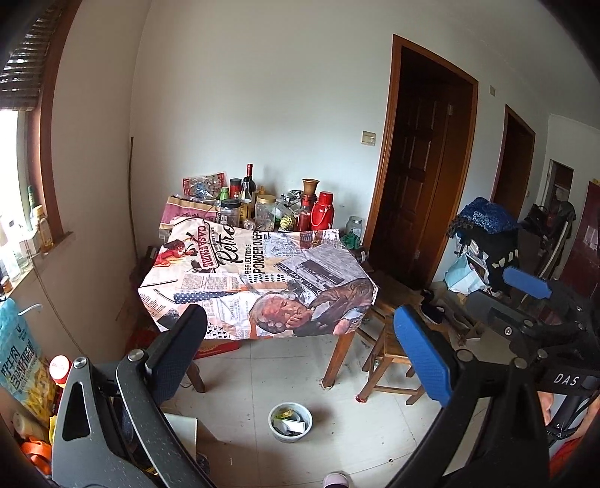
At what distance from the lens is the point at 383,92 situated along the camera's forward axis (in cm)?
112.6

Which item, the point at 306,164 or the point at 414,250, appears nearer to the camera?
the point at 306,164

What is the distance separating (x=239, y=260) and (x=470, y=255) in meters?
1.591

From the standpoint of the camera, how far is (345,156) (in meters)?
1.296

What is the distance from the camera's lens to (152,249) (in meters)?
1.260

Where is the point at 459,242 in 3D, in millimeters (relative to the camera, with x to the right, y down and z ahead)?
(1285, -1, 1544)

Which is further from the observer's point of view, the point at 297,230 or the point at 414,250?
the point at 414,250

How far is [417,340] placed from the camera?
89 mm

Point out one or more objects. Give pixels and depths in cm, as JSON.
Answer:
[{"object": "wooden stool", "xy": [390, 360], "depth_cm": 82.1}, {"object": "newspaper-print cloth", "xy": [255, 278], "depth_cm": 72.9}, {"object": "small white bowl", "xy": [290, 421], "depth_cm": 78.2}, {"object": "table", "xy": [338, 360], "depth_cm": 95.1}]

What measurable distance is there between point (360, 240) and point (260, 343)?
3.012 feet

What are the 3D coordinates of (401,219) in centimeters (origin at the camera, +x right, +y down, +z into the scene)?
(104.7, -24.2, 221.9)

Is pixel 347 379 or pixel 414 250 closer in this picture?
pixel 347 379

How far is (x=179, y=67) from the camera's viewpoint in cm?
86.1

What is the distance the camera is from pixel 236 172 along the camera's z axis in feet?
4.009

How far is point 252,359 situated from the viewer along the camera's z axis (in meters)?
1.206

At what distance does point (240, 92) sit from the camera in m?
1.022

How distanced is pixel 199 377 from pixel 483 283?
1.822 meters

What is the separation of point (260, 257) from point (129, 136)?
1089 millimetres
